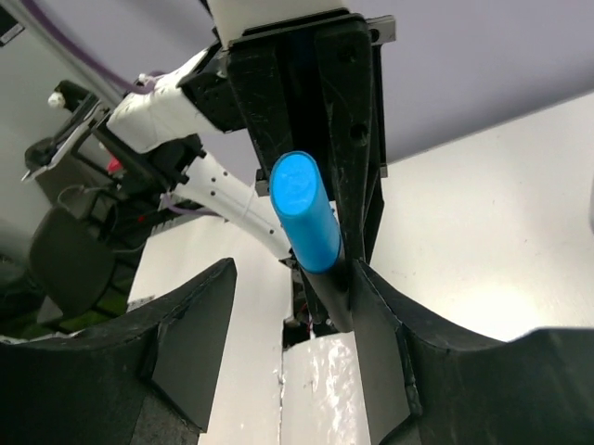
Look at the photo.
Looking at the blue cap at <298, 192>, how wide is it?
~15 mm

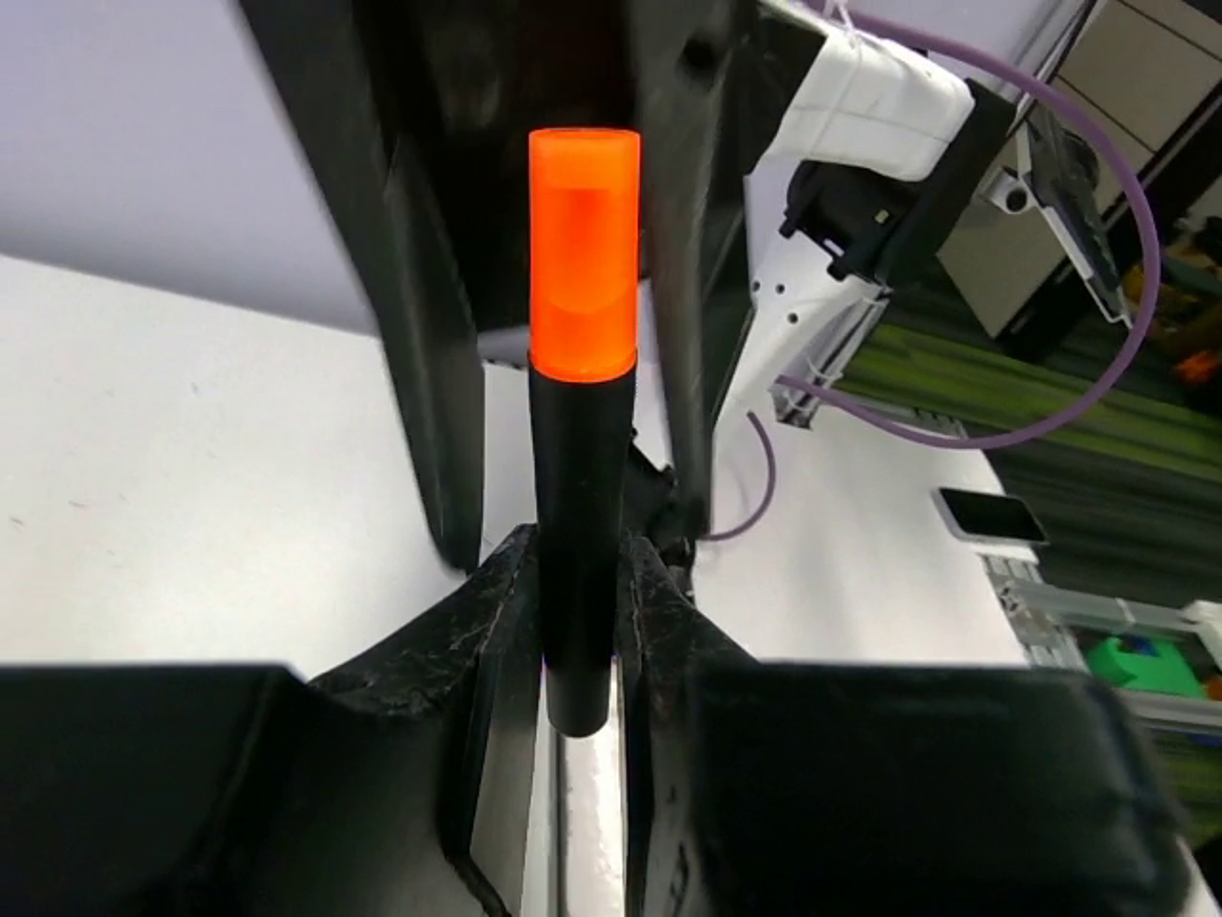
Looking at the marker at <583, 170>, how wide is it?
~15 mm

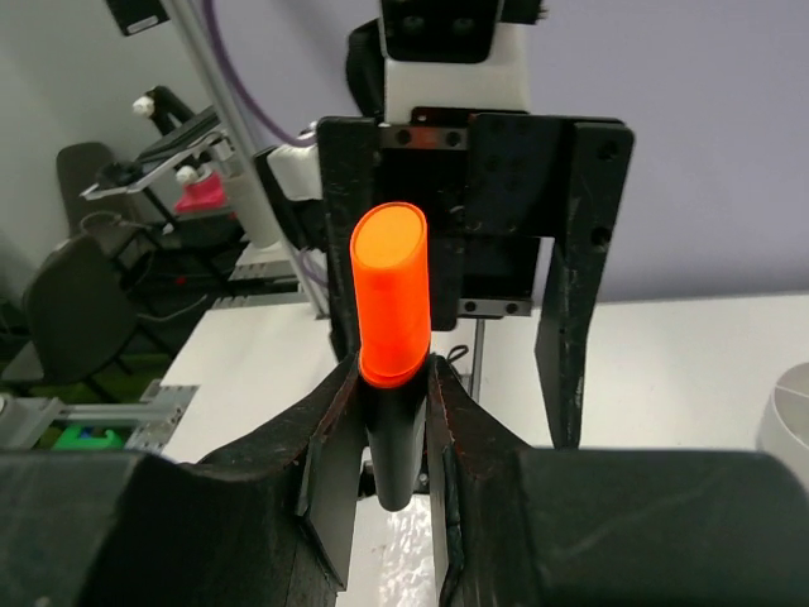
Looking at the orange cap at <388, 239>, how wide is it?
~16 mm

